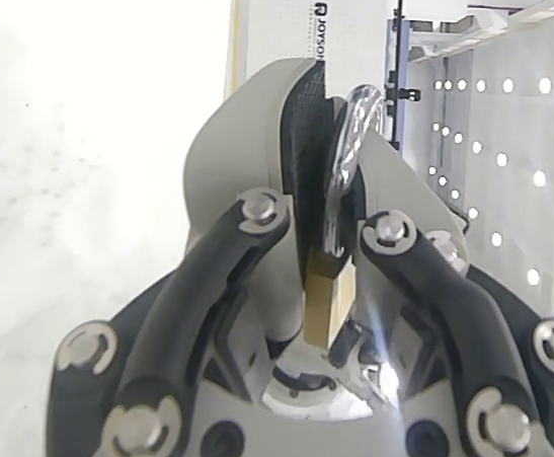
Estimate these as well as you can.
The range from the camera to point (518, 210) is 27.3 ft.
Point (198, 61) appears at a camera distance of 1.9 ft.
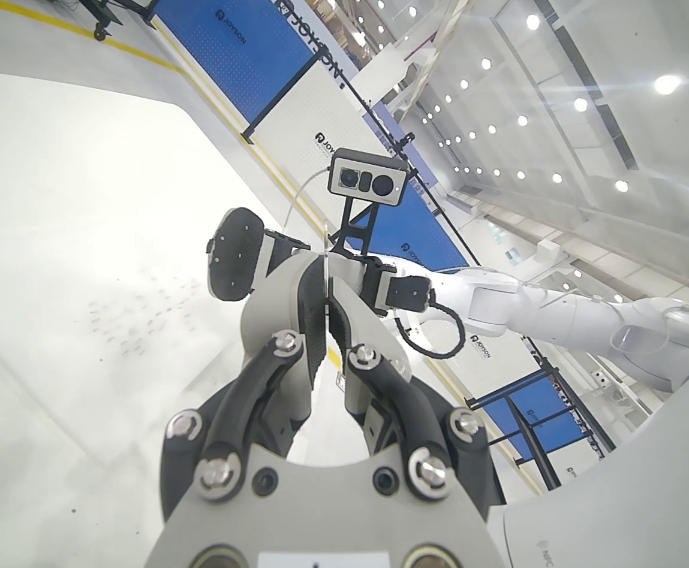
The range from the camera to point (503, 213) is 24.4 ft.
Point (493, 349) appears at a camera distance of 12.9 ft.
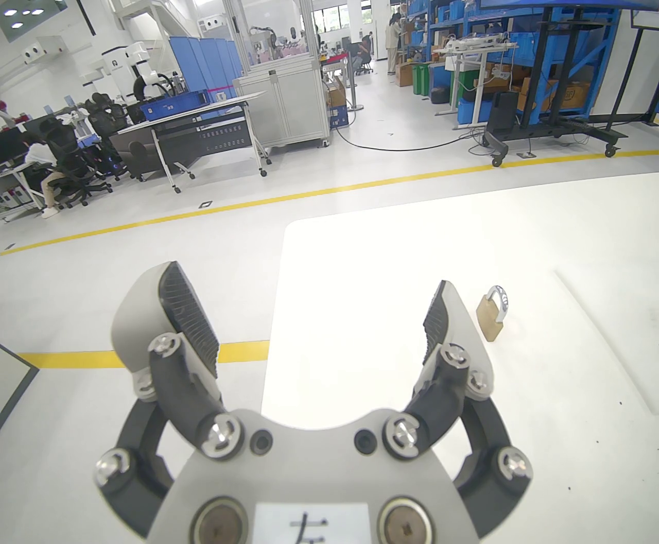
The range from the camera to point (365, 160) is 7.9 ft.
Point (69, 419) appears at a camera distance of 3.4 ft.
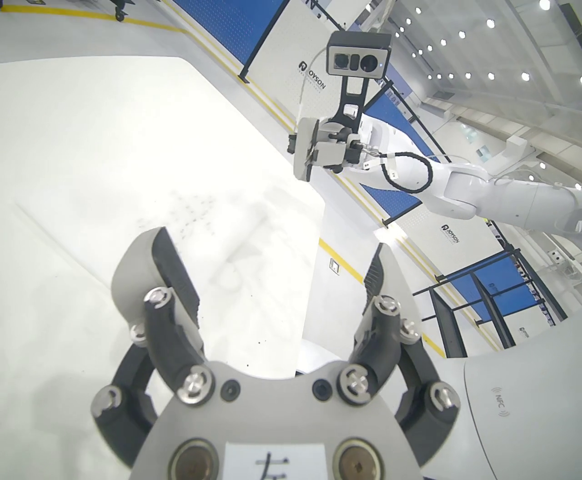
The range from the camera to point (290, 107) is 9.4 ft.
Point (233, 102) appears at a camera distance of 7.3 ft.
